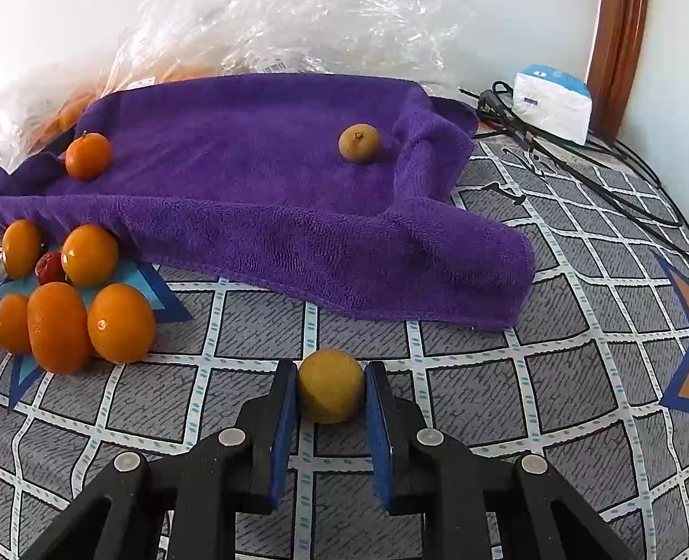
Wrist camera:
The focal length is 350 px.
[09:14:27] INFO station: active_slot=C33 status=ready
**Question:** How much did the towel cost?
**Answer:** Can't tell from the photo

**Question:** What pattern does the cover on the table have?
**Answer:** A grid of pale lines on grey

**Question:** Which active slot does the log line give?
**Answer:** C33

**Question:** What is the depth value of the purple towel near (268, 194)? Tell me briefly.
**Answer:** Looks like 19.6 centimeters.

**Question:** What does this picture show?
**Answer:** A black gripper holds a round yellow-tan fruit over a patterned table cover, with orange fruits on the left and a purple towel behind.

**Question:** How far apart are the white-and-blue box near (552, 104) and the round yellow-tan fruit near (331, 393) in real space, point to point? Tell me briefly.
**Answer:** About 35.6 centimeters apart.

